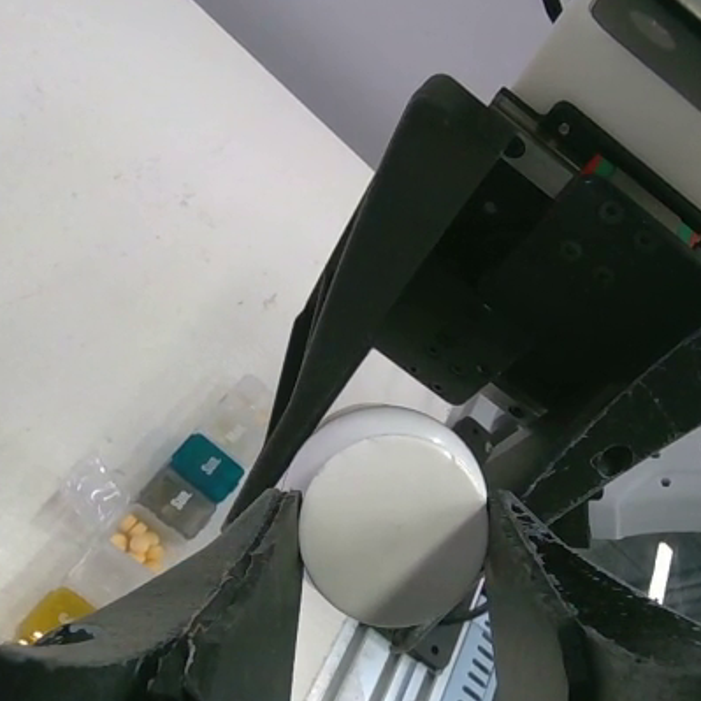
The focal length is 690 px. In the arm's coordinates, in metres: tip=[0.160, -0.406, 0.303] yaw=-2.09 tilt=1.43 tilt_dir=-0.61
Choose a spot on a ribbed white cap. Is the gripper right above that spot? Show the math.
Ribbed white cap: pixel (396, 524)
Going straight down, the gripper lands at: (396, 503)
Gap right in the image ≈ -0.004 m
Gap up in the image ≈ -0.008 m
Image right, in the arm's axes = (cos(yaw), sin(yaw)) = (cos(-2.09), sin(-2.09)) = (-0.496, -0.868)
Image up, in the arm's axes = (-sin(yaw), cos(yaw)) = (0.868, -0.496)
Move = gap right × image right + gap up × image up = -0.004 × (-0.496, -0.868) + (-0.008) × (0.868, -0.496) = (-0.005, 0.007) m
New position = tip + move = (0.160, -0.406) + (-0.005, 0.007) = (0.155, -0.399) m
Distance to move = √((-0.005)² + 0.007²) = 0.009 m
Lined up (within 0.02 m)? 0.009 < 0.02, so yes
